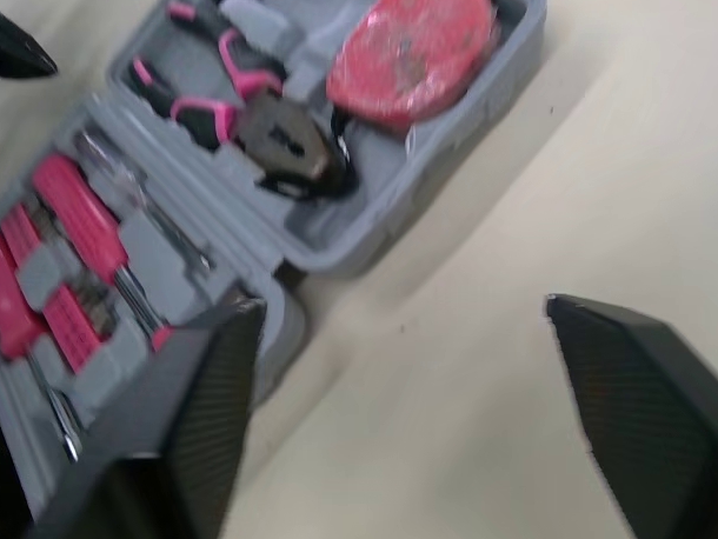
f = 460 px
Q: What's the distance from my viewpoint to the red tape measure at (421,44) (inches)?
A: 6.0
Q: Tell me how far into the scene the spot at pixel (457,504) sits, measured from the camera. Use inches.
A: 4.8
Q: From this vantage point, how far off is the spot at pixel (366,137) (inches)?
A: 6.6
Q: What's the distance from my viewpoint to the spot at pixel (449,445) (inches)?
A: 5.1
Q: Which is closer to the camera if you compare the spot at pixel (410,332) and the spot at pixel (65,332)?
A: spot at pixel (410,332)
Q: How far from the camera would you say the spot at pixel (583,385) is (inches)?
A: 3.5
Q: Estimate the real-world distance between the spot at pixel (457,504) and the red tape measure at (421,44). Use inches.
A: 5.5
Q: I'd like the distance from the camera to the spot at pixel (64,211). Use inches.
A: 8.7
